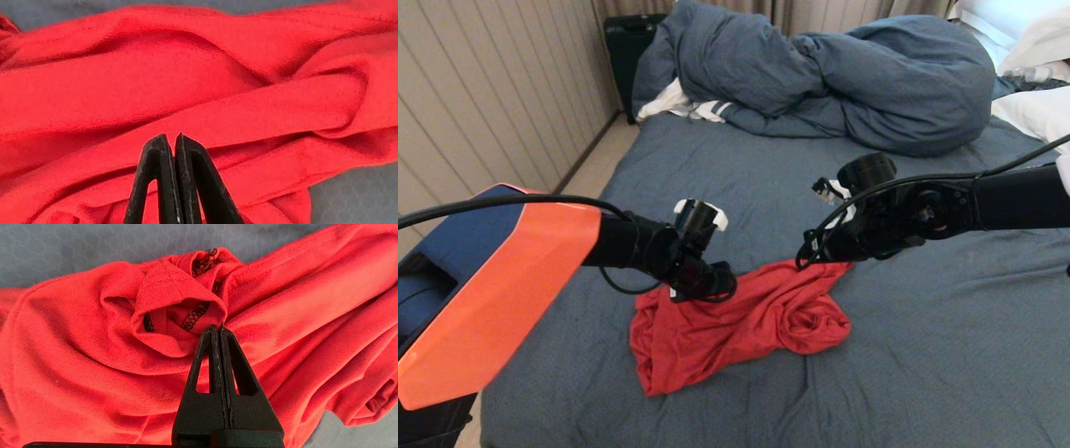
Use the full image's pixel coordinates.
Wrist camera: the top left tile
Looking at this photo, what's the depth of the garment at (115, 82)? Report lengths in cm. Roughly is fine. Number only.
21

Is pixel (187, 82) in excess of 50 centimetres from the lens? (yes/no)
No

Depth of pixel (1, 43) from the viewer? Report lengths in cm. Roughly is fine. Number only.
22

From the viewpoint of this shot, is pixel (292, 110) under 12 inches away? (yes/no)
Yes

